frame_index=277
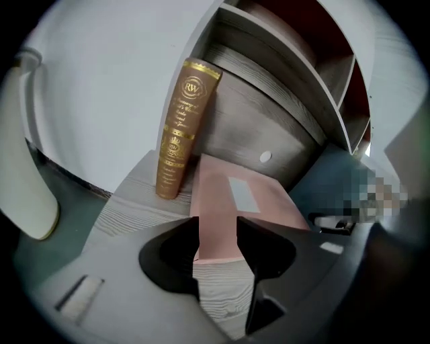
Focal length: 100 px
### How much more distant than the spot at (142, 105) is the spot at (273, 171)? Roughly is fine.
approx. 18 centimetres

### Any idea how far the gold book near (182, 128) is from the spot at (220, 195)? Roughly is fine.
approx. 12 centimetres

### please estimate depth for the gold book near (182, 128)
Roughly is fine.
approx. 11 centimetres

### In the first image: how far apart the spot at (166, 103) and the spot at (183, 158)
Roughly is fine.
approx. 8 centimetres

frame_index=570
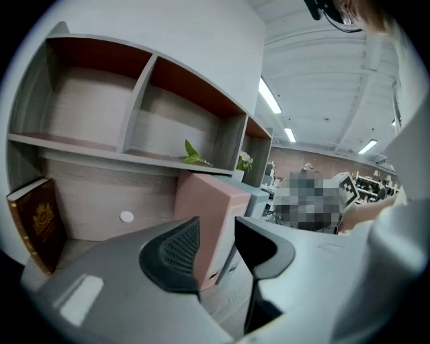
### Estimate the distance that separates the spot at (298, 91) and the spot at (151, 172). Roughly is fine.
approx. 282 centimetres

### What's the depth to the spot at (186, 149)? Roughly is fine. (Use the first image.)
approx. 13 centimetres

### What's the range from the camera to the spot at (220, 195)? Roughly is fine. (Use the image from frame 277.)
approx. 18 centimetres

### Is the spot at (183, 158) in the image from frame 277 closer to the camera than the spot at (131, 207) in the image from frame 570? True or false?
true

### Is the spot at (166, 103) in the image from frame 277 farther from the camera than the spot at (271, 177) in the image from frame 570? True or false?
false

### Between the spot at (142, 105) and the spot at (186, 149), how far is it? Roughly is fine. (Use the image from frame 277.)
approx. 24 centimetres

